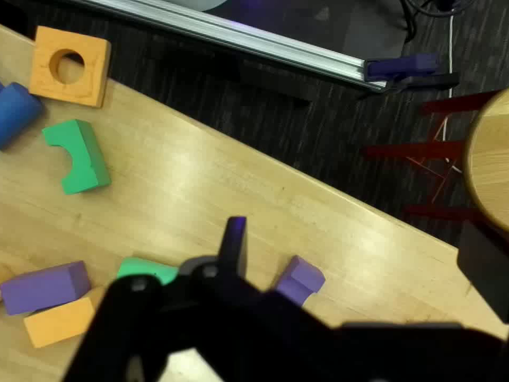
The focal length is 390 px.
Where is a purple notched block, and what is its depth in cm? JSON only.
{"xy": [45, 288], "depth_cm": 43.3}
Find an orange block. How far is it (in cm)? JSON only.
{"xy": [57, 324], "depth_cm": 43.7}
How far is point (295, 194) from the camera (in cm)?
47.5
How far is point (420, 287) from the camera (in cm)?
49.1
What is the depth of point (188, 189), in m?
0.47
